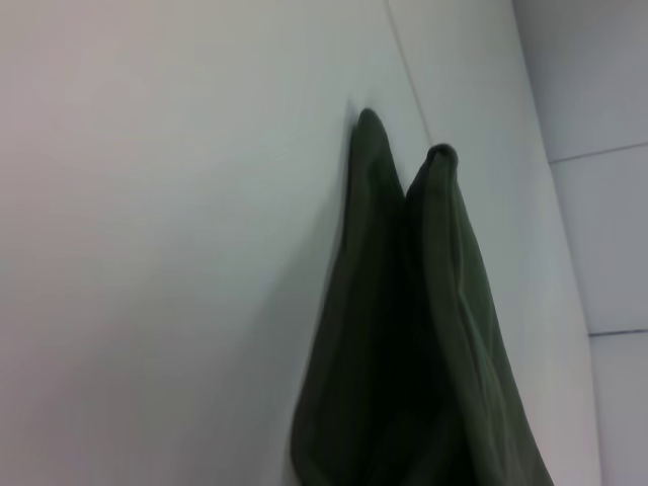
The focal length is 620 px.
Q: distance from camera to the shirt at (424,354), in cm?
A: 23.1 centimetres
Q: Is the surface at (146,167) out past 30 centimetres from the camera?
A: nope
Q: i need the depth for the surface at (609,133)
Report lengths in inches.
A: 35.7 inches
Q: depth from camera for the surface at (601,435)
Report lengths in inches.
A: 40.0 inches
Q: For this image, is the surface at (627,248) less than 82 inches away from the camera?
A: yep
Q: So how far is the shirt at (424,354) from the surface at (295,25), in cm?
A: 12.8 centimetres
